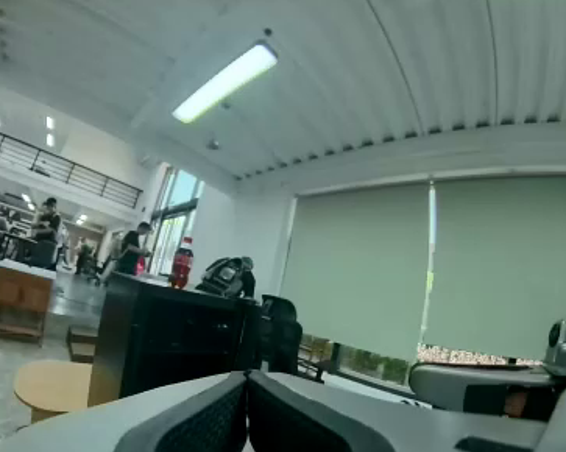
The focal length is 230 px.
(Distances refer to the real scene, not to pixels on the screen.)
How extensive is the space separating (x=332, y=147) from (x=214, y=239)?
226.4cm

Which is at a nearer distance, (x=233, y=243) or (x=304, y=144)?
(x=304, y=144)

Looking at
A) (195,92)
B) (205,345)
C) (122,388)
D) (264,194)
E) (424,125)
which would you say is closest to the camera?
(122,388)

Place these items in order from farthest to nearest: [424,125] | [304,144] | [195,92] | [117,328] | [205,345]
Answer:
[304,144] > [424,125] > [195,92] > [205,345] > [117,328]

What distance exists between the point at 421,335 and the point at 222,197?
3.438 meters

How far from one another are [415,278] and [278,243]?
1.622m

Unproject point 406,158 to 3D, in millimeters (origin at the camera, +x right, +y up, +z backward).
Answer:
(1295, 718, -2407)

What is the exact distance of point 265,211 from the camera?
10.965ft

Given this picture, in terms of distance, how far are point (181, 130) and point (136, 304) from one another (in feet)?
9.353

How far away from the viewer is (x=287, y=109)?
7.564 feet

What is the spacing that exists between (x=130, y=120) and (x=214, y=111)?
115.6 cm

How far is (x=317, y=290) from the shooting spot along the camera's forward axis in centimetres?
274.0

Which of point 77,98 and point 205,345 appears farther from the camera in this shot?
point 77,98

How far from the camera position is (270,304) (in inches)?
61.33

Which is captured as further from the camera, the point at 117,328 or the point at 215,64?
the point at 215,64

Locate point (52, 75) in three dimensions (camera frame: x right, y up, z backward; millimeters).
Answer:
(-2391, 1787, -1635)

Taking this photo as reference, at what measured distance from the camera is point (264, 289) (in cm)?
292.2

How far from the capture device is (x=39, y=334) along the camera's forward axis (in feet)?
4.523

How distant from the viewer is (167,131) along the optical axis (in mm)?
2795

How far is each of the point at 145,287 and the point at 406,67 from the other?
219.8 centimetres

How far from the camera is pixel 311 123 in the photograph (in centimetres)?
247.1

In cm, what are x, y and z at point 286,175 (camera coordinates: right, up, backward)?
(5.1, 70.7, -331.4)

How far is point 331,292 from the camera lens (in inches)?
104.48
